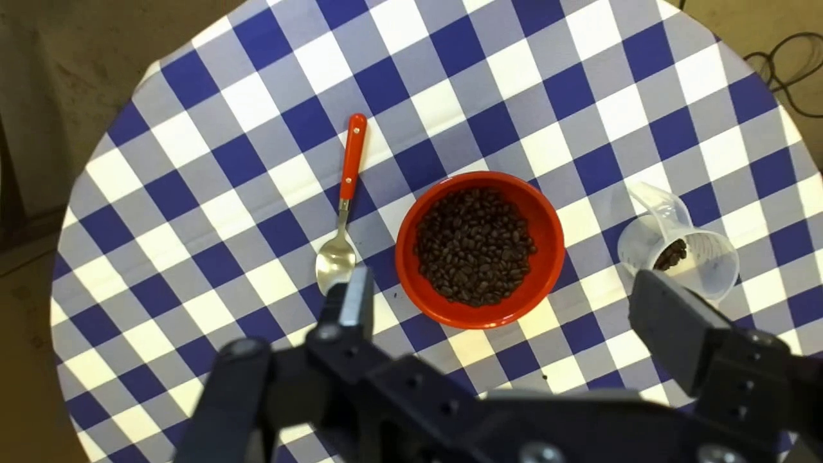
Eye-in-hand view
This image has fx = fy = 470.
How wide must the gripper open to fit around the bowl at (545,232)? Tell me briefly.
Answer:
Roughly 17cm.
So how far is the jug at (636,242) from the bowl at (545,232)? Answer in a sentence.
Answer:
It comes to 10cm.
